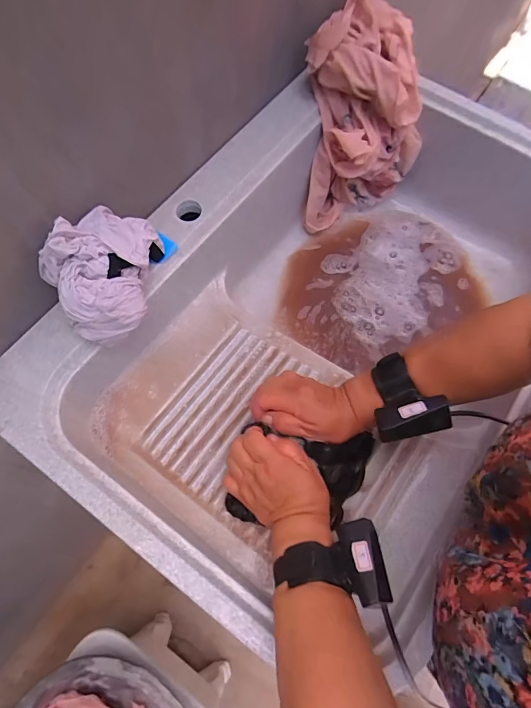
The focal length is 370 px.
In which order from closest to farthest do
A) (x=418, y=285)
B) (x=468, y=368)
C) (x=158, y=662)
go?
(x=468, y=368), (x=418, y=285), (x=158, y=662)

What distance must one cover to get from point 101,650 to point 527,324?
831 mm

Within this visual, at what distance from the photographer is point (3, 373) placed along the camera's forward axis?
444 millimetres

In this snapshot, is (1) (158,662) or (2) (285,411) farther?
(1) (158,662)

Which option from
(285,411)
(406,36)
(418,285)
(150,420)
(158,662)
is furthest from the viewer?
(158,662)

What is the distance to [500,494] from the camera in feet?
0.869

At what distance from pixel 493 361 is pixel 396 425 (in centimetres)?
10.2

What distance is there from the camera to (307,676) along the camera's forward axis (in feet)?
0.777

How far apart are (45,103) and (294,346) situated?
368mm

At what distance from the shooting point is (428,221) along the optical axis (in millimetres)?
755

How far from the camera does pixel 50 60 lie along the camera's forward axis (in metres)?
0.341

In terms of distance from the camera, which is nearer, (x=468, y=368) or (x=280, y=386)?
(x=468, y=368)

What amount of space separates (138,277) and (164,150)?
0.174 metres

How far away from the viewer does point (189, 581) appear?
0.352 metres

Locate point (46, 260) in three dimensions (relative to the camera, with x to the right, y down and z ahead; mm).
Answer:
(-231, -96, 413)

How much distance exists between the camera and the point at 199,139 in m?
0.540

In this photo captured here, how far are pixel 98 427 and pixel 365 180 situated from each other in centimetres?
61.4

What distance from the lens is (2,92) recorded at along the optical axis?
32.3 centimetres

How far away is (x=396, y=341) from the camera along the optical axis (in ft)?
2.169

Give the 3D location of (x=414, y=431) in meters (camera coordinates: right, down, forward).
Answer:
(0.148, 0.079, 0.362)

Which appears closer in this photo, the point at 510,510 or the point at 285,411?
the point at 510,510

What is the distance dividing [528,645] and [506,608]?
0.075 feet

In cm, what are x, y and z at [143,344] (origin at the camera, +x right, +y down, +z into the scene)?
(-17.5, -1.1, 54.9)
